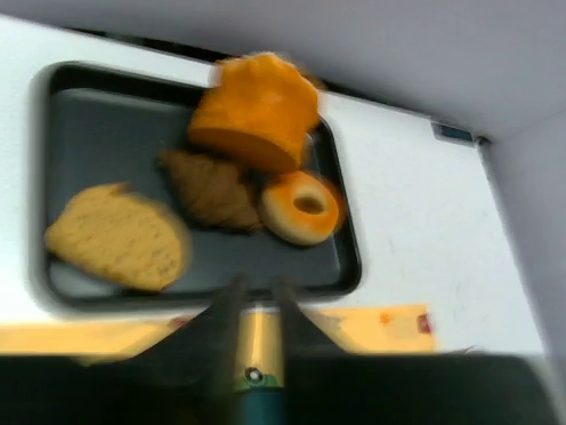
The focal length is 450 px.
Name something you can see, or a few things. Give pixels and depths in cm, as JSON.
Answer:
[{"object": "donut", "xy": [301, 207], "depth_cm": 50.1}, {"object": "bread", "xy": [119, 238], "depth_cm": 38.5}, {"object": "brown croissant", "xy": [213, 190], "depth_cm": 42.6}, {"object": "orange block", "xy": [256, 110], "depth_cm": 41.1}]

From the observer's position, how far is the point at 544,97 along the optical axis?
28.93 inches

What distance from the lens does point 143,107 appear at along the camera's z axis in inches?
18.66

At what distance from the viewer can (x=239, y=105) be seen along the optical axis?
1.352 ft

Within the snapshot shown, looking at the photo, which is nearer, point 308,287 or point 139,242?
point 139,242

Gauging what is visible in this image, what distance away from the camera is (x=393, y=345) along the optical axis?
527 mm

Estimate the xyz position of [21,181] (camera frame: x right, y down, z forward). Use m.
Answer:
(-0.227, -0.027, 0.384)

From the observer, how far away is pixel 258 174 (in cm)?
48.9

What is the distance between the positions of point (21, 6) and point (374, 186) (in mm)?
456

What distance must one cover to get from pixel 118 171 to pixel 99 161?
19 millimetres

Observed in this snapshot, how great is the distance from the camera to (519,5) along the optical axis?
55.1cm

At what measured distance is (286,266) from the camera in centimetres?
49.4

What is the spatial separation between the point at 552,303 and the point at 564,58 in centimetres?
38.3

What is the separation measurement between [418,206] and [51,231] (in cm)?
48.3

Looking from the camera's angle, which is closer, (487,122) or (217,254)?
(217,254)

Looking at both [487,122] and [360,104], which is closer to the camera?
[360,104]

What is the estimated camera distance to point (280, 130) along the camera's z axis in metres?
0.417

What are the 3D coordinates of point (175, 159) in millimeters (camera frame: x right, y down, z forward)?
(-105, -52, 439)
